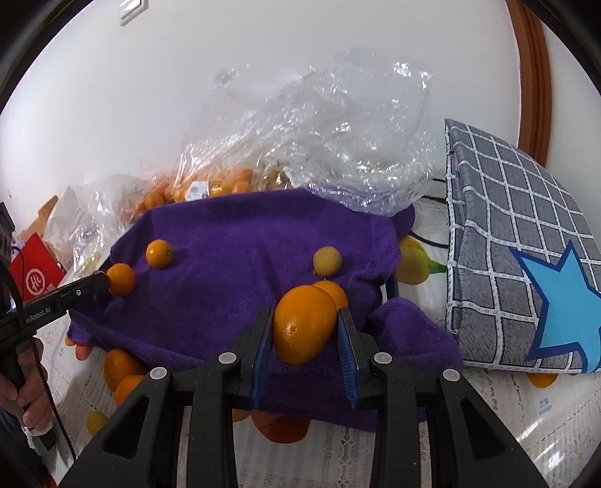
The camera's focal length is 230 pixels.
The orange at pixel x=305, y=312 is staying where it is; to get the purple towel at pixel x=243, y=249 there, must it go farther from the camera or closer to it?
closer
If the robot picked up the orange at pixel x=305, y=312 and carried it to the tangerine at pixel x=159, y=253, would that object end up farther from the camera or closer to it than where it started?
farther
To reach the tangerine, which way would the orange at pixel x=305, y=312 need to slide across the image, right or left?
left
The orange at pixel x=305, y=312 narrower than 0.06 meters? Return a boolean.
True
